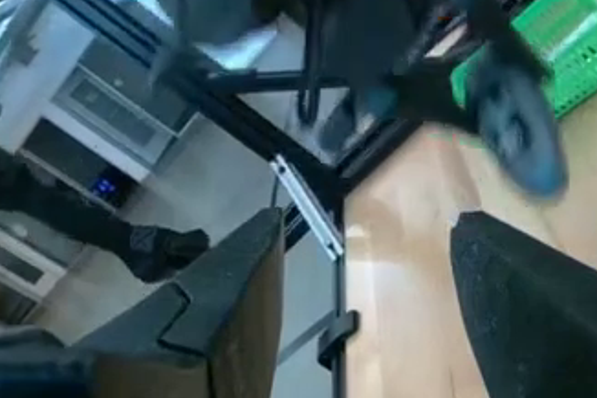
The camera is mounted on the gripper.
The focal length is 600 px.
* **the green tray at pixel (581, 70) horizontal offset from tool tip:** Right 21 centimetres.
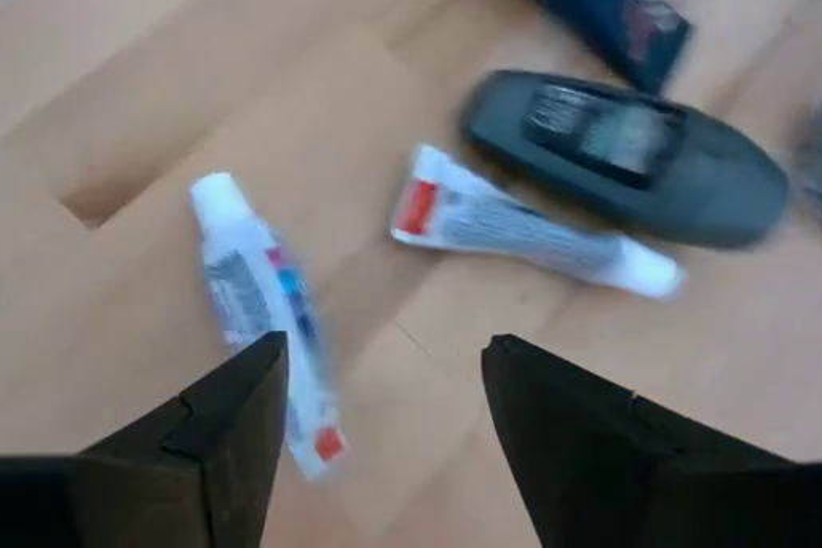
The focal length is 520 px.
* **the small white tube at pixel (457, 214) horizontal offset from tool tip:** Right 3 centimetres.
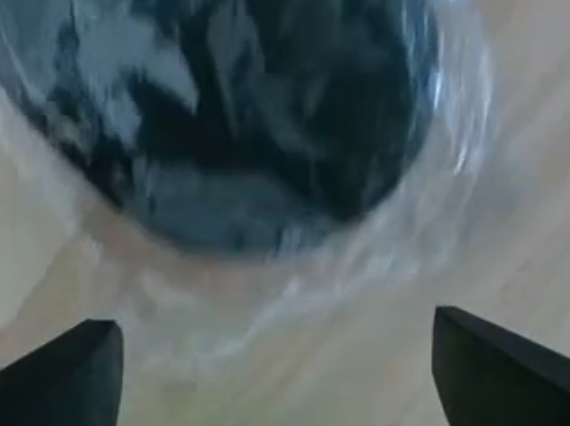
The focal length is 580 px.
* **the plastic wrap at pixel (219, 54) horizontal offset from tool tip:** Left 1 centimetre.
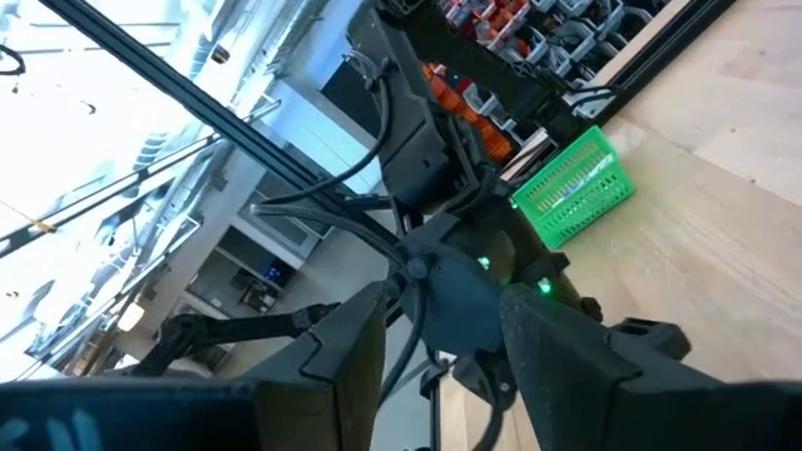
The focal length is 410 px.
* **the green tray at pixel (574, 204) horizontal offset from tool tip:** Right 20 centimetres.
